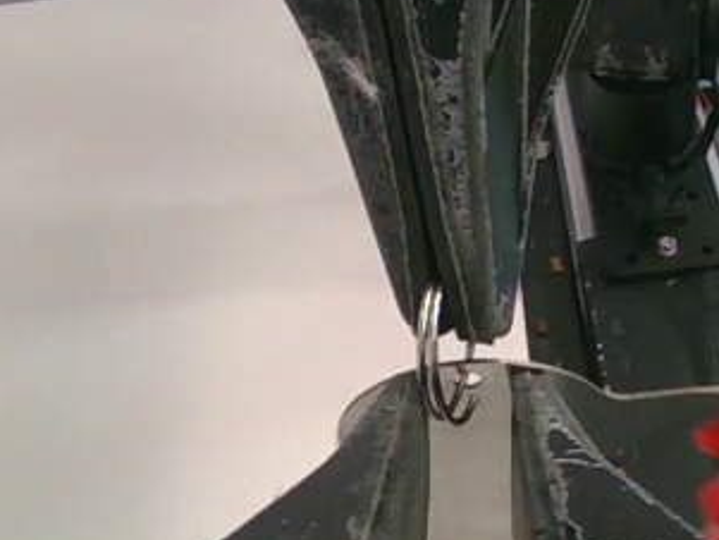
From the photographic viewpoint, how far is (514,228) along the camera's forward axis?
131 millimetres

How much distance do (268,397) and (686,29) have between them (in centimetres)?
27.7

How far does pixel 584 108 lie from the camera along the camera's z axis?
0.566 m

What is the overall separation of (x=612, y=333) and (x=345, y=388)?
0.458 ft

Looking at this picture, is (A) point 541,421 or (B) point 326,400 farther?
(B) point 326,400

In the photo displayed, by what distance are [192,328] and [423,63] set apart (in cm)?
47.6

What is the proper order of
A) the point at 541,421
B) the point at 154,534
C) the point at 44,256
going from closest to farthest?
the point at 541,421, the point at 154,534, the point at 44,256

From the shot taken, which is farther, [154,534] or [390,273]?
[154,534]

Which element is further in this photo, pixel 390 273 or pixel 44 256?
pixel 44 256

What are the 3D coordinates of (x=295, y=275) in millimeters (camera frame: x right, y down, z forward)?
(-34, 3, 585)

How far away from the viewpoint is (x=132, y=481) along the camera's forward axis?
51.8 centimetres

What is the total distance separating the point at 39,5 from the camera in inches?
31.94

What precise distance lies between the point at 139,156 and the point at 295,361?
206 mm

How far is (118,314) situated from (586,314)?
0.260 m

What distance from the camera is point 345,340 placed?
0.550m

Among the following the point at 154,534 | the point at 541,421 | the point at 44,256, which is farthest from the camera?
the point at 44,256

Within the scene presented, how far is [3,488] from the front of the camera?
0.530 metres

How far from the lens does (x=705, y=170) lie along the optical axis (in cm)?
56.1

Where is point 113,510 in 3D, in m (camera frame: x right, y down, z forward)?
(-0.116, 0.115, 0.509)

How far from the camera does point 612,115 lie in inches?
21.42

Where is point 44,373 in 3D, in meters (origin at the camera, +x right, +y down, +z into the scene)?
(-0.167, 0.056, 0.574)

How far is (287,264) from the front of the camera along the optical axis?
23.37 inches

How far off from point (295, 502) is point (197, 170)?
0.573m
